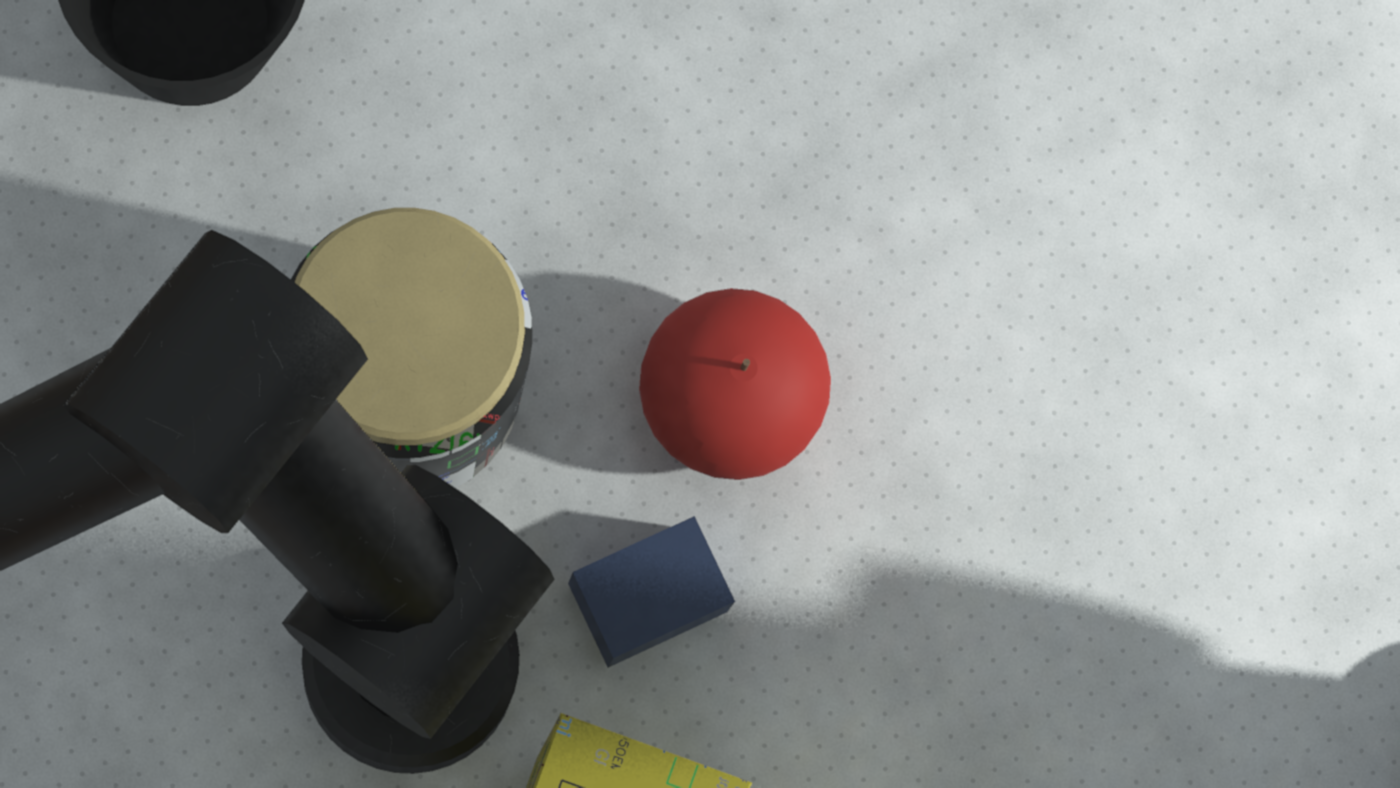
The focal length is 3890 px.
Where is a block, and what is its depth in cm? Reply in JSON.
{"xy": [651, 591], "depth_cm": 139.4}
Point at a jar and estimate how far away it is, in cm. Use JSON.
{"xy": [426, 335], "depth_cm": 131.4}
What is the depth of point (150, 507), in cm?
141.5
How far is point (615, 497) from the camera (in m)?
1.431
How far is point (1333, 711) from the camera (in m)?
1.440
